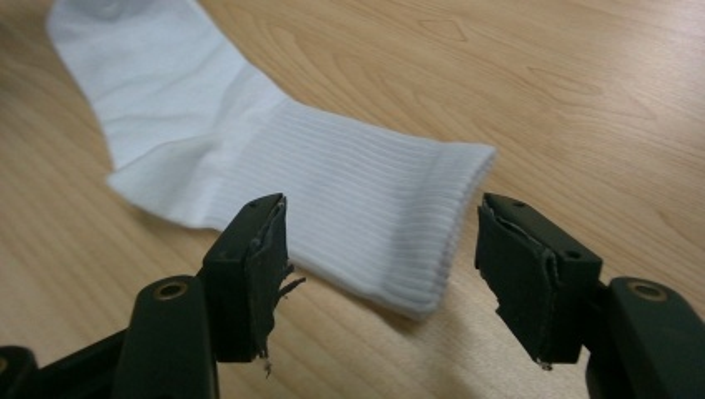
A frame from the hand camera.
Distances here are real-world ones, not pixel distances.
Query: Could you work out the distance between the spot at (88,280) and the spot at (225,321)?
Result: Approx. 121 mm.
Query: Camera-to-sock @ (333,192) range? Write "missing" for anything that's not in the picture.
Result: Approx. 152 mm.
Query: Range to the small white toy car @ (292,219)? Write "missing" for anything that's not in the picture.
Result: missing
